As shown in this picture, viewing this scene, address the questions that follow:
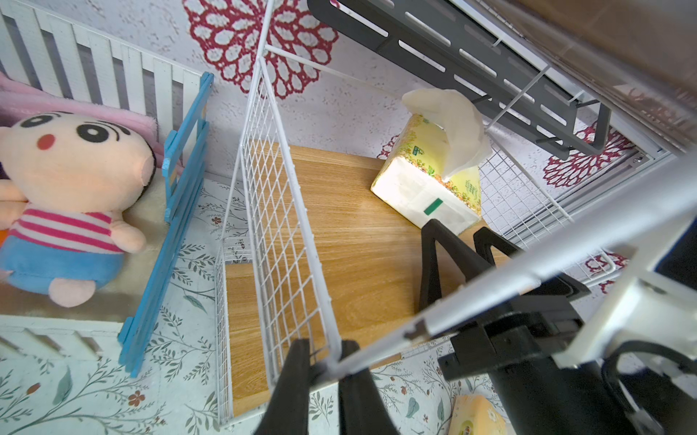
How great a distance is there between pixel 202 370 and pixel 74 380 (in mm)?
123

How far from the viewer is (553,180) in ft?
1.976

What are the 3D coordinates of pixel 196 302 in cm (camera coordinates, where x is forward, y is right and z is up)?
(35.0, -19.3, -11.6)

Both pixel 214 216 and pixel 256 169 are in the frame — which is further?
pixel 214 216

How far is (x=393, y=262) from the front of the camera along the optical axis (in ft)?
0.660

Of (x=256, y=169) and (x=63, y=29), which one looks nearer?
(x=256, y=169)

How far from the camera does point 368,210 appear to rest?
0.226 m

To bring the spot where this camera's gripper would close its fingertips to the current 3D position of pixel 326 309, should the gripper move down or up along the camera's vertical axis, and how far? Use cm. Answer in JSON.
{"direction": "up", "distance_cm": 1.9}

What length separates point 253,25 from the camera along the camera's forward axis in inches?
13.10

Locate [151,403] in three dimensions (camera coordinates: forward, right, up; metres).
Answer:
(0.274, -0.202, -0.199)

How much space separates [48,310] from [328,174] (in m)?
0.283

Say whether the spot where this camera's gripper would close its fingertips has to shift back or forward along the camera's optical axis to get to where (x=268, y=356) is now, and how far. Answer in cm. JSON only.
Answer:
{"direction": "forward", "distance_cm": 3.9}

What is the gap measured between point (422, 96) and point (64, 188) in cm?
33.2

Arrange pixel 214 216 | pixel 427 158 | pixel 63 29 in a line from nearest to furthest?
pixel 427 158
pixel 63 29
pixel 214 216

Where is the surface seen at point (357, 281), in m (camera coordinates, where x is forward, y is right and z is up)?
(0.178, 0.018, -0.045)

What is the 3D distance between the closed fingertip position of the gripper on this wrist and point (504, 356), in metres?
0.098

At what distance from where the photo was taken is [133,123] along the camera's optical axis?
31.3 cm

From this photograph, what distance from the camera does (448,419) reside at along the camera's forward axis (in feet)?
1.338

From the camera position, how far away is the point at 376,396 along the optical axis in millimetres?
64

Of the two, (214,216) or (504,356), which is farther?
(214,216)

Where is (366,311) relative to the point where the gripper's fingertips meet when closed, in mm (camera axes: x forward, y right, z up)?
(72, 23, -11)

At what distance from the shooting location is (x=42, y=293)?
218 millimetres

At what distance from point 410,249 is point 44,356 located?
39.1 centimetres

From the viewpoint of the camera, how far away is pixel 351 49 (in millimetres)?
364

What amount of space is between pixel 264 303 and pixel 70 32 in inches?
13.86

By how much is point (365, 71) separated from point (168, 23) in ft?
0.913

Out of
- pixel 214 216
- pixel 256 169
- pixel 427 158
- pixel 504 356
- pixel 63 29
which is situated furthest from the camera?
pixel 214 216
